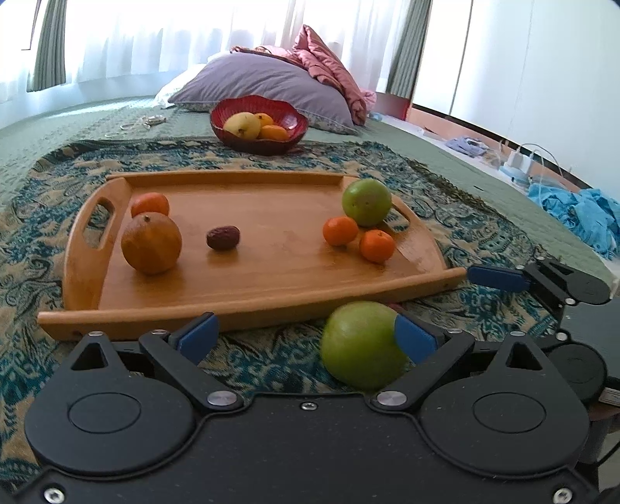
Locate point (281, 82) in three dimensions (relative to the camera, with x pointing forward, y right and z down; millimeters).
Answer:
(907, -96, -570)

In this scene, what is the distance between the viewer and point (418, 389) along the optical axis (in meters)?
0.062

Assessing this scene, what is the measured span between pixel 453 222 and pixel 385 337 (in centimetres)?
33.3

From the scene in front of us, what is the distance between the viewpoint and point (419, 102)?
5.177ft

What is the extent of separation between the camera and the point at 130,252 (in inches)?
7.50

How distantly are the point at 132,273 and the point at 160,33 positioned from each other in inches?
64.02

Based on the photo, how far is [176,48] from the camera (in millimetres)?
1203

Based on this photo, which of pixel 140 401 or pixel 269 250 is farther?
pixel 269 250

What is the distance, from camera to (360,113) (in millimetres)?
1083

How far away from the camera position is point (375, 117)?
1402 mm

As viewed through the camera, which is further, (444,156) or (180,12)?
(180,12)

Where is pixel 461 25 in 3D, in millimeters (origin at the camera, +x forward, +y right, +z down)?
(1079, 848, -1205)

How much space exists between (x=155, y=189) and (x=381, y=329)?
324 mm

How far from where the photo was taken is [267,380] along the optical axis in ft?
0.535

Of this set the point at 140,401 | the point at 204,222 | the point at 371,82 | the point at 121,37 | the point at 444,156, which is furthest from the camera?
the point at 371,82

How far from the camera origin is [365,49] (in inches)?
59.30

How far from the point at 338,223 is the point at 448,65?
1.592 m

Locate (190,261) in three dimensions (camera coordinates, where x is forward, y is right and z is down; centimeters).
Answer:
(24.0, -10.4, 1.5)

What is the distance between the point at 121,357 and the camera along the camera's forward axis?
0.076m

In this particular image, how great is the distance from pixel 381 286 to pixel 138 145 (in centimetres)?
50.8

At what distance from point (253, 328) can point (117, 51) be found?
1.759m

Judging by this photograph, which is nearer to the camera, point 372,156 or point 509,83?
point 372,156

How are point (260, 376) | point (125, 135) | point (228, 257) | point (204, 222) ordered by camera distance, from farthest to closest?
point (125, 135)
point (204, 222)
point (228, 257)
point (260, 376)
